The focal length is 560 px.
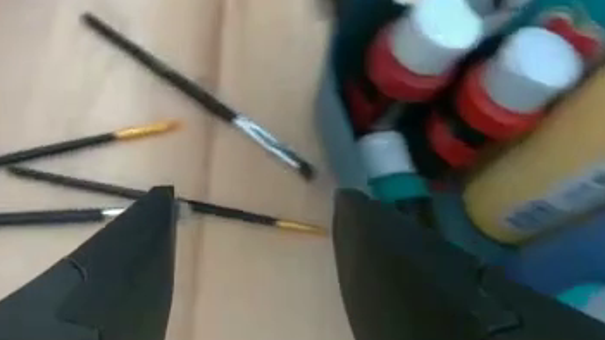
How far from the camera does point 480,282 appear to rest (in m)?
0.074

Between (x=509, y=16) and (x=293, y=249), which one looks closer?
(x=509, y=16)

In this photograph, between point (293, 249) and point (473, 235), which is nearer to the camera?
point (293, 249)

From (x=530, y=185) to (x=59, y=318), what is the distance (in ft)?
0.776

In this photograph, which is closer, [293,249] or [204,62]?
[293,249]

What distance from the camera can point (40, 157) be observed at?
258 millimetres

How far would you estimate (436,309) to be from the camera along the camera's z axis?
72 millimetres

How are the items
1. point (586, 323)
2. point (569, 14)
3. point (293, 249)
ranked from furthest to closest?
point (293, 249)
point (569, 14)
point (586, 323)

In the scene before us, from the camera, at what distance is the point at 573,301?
220 millimetres

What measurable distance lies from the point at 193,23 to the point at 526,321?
0.921 ft

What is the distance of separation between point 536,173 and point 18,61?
256 millimetres

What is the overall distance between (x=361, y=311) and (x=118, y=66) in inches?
9.29

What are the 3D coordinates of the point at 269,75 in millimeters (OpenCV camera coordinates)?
(-19, -53, 312)

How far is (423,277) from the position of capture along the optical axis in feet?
0.247

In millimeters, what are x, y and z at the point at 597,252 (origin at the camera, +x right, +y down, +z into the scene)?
(113, 32, 239)

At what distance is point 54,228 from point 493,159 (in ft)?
0.692

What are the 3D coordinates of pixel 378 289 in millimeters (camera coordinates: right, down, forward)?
(11, 18, 88)

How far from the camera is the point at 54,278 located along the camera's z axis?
6.5 cm

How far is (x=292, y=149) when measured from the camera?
297 mm

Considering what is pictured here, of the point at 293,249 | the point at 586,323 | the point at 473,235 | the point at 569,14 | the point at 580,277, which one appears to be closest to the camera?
the point at 586,323

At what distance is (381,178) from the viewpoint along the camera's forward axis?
0.266 meters

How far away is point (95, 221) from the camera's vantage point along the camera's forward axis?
0.833 ft

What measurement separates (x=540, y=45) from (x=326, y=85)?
3.31 inches
